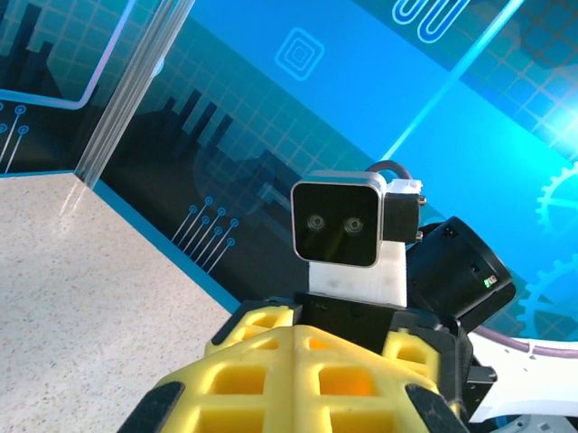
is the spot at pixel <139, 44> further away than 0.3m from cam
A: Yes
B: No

A: Yes

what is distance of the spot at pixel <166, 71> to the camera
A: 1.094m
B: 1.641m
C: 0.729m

C: 0.729m

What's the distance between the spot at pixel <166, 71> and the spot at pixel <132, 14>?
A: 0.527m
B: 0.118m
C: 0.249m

B: 0.118m

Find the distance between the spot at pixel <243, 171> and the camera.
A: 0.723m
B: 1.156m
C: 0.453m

A: 0.723m

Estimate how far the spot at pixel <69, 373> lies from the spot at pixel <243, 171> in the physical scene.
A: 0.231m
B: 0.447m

B: 0.447m

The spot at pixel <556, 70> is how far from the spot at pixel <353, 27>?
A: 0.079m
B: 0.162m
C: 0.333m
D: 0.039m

C: 0.333m

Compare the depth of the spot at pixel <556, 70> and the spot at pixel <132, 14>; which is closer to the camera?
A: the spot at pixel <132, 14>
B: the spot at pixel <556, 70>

B: the spot at pixel <556, 70>

